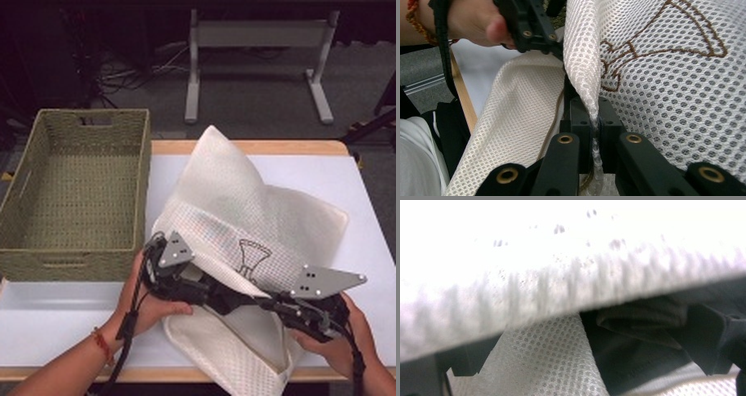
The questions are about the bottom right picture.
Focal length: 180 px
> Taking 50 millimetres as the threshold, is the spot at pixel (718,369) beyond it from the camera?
yes
